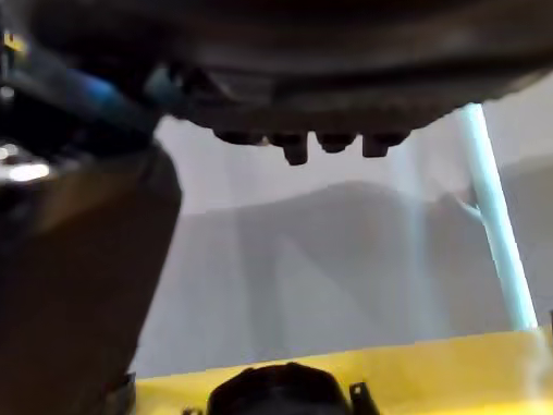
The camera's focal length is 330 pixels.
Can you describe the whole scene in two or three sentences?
Dark, blurry machine parts fill the top and left of the view, with a row of small dark teeth-like bumps hanging from the upper one. Behind them is a pale grey surface with a large shadow and a light blue bar on the right. A bright yellow strip runs along the bottom, with a dark rounded object in front of it.
Which is closer to where the photo was taken from, the spot at pixel 442,75 or the spot at pixel 512,359?
The spot at pixel 442,75
How far is the housing at 275,409 from where the picture was taken, in cm?
Approx. 7.0 cm
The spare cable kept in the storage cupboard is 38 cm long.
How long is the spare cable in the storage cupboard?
The spare cable is 38 cm long.
Guess how far the spot at pixel 135,315 is from the lens. (Unit: cm)
Approx. 6.3 cm
Depth reading at the spot at pixel 457,343, in cm?
Approx. 7.9 cm
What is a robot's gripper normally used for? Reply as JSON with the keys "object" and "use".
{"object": "gripper", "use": "grasping, holding and moving things"}
